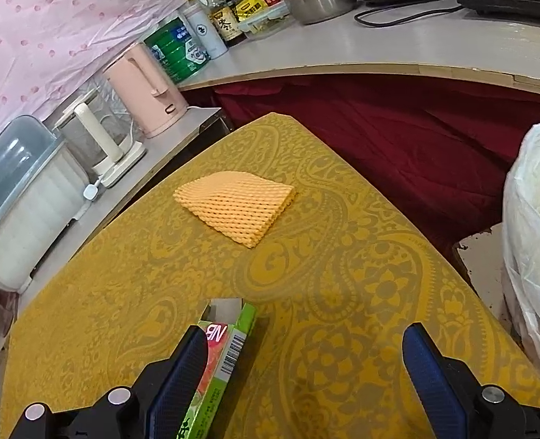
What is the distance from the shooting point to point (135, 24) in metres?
0.822

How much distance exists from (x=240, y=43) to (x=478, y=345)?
1021 millimetres

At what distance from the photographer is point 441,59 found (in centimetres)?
30.4

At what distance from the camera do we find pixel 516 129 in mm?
341

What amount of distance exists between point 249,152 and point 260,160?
0.110ft

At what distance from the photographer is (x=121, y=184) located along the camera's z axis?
690 millimetres

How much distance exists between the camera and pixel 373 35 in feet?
1.481

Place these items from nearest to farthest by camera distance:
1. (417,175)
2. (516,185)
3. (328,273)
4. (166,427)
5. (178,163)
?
(166,427) → (516,185) → (328,273) → (417,175) → (178,163)

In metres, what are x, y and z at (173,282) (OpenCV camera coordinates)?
(-0.095, 0.059, 0.300)

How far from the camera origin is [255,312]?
22.9cm

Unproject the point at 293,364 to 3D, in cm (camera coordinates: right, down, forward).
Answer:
(1.3, 9.0, 18.5)

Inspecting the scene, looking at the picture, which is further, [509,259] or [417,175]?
[417,175]

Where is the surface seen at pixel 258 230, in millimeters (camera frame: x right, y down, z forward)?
(-10, 10, 277)

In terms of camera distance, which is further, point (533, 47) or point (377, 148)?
point (377, 148)

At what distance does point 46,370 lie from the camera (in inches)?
12.88

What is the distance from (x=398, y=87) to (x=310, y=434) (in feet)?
1.672

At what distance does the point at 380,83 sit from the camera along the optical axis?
0.491 metres

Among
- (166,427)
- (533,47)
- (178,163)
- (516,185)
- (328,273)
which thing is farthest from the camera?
(178,163)

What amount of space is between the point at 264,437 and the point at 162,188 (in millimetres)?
383

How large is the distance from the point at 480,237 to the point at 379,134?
28.5cm

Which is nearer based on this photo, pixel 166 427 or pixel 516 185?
pixel 166 427

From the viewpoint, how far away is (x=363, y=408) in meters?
0.146

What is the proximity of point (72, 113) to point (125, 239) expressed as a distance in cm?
44.5
